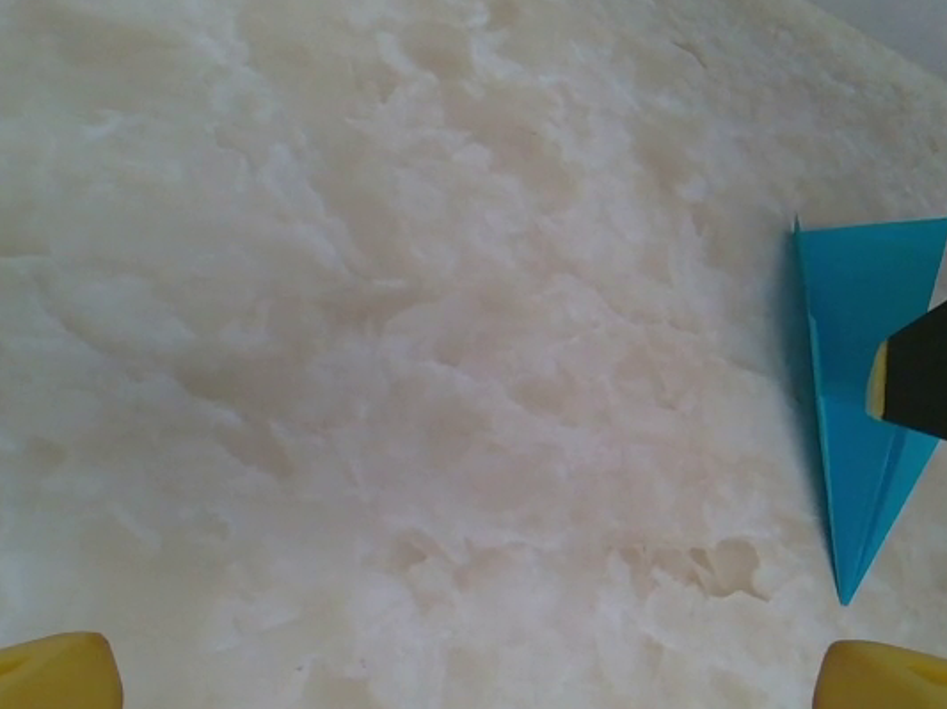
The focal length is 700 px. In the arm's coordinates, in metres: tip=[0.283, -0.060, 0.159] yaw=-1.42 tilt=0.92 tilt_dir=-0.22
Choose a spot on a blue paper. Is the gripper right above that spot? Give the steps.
Blue paper: at (869, 274)
Spot straight below the gripper: (262, 687)
Offset right in the picture ≈ 0.282 m
Offset up in the picture ≈ 0.204 m
Picture right, in the arm's axes = (cos(yaw), sin(yaw)) = (cos(-1.42), sin(-1.42)) = (0.150, -0.989)
Picture up, in the arm's axes = (-sin(yaw), cos(yaw)) = (0.989, 0.150)
Move = offset right × picture right + offset up × picture up = 0.282 × (0.150, -0.989) + 0.204 × (0.989, 0.150) = (0.244, -0.248) m
Target = tip + move = (0.283, -0.060) + (0.244, -0.248) = (0.527, -0.308) m
Distance to move = √(0.244² + (-0.248)²) = 0.348 m
Lined up (within 0.02 m)? 0.348 ≥ 0.02, so no
